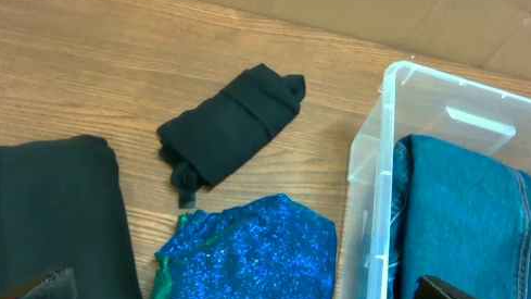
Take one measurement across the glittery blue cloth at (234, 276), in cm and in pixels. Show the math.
Actual size ≈ 17.4 cm
Edge pixels: (156, 276), (334, 276)
Size in the image = 334 - 156 = 178 px
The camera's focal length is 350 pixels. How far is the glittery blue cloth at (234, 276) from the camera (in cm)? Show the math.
Depth = focal length × actual size / size in the image = 350 × 17.4 / 178 = 34.2 cm
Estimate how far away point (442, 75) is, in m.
0.397
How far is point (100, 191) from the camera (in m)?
0.359
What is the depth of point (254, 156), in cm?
46.7
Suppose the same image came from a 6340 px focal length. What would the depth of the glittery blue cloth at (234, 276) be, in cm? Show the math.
Depth = focal length × actual size / size in the image = 6340 × 17.4 / 178 = 619.8 cm
